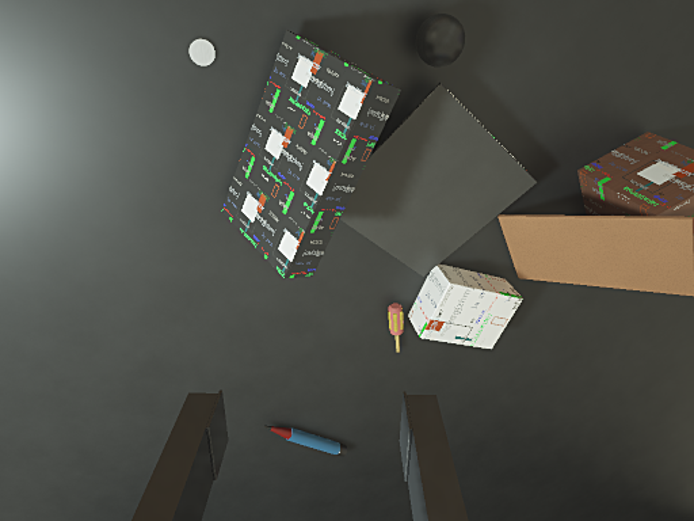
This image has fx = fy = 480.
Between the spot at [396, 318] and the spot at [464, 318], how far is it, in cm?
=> 8.0 cm
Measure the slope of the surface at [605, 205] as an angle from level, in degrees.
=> 90°
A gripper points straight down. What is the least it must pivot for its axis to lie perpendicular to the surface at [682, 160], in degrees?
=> 90°
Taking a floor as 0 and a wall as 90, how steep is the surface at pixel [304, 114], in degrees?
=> 62°
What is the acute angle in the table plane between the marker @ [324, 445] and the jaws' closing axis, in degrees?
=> 37°
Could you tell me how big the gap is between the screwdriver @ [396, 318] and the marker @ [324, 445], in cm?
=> 17.6 cm
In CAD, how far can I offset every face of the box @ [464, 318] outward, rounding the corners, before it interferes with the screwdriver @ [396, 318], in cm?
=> 0.9 cm
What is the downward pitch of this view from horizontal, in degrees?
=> 56°
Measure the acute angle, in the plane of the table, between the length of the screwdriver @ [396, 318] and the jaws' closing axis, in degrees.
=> 83°
